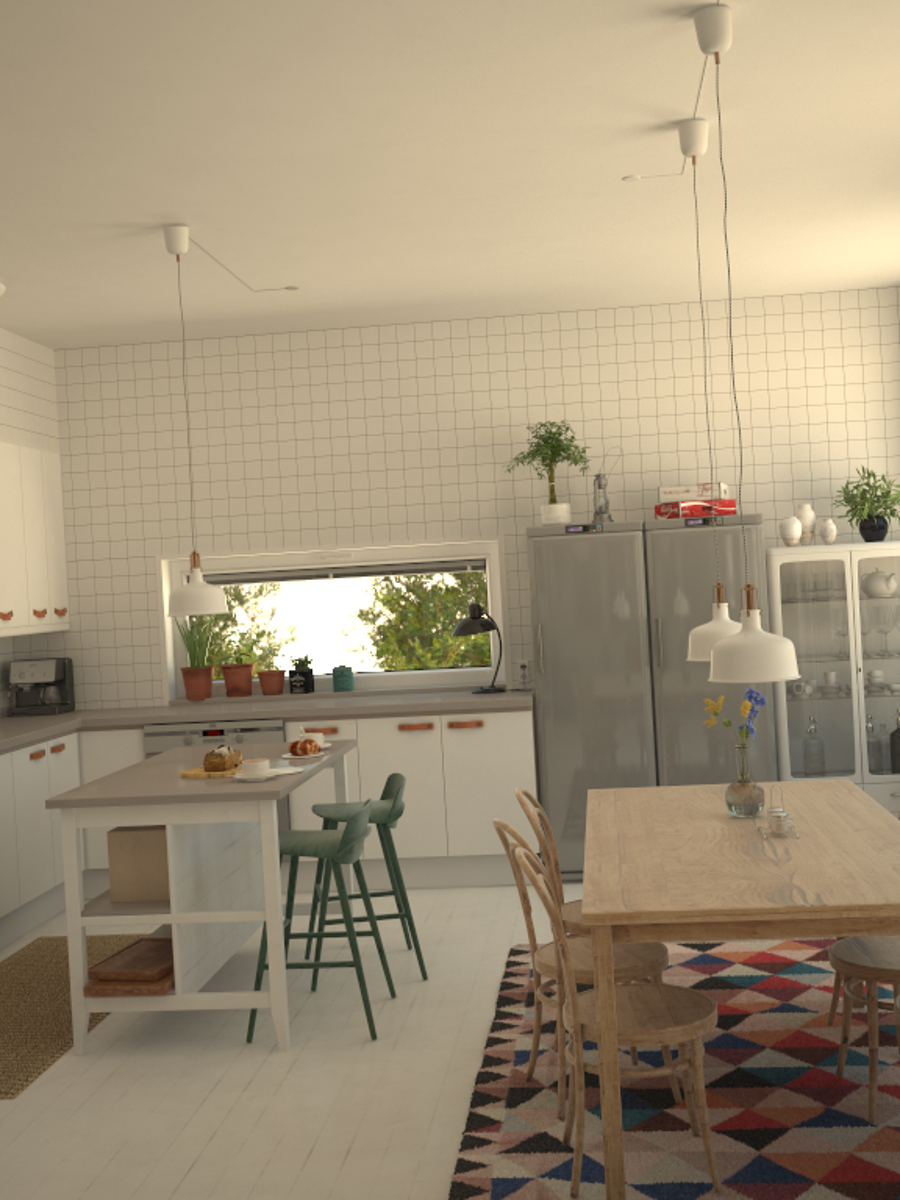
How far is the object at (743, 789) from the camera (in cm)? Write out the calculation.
Opposite edges: (748, 687), (747, 817)
Actual size ≈ 39.1 cm
Apparent size = sqrt((748 - 747)^2 + (817 - 687)^2) = 130 px
Focal length ≈ 1390 px
Distance = focal length * actual size / apparent size = 1390 * 39.1 / 130 = 418.1 cm
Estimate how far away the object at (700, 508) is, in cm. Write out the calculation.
Opposite edges: (654, 511), (736, 507)
Actual size ≈ 41.1 cm
Apparent size = sqrt((736 - 654)^2 + (511 - 507)^2) = 82 px
Distance = focal length * actual size / apparent size = 1390 * 41.1 / 82 = 696.7 cm
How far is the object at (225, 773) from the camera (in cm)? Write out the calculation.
Opposite edges: (180, 773), (270, 769)
Actual size ≈ 33.1 cm
Apparent size = sqrt((270 - 180)^2 + (773 - 769)^2) = 90 px
Distance = focal length * actual size / apparent size = 1390 * 33.1 / 90 = 511.2 cm
